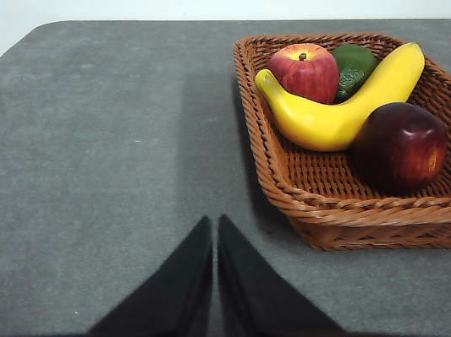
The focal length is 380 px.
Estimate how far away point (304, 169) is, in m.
0.316
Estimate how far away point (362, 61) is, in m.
0.386
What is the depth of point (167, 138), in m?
0.371
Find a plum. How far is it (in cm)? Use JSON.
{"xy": [399, 146], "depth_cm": 26.7}
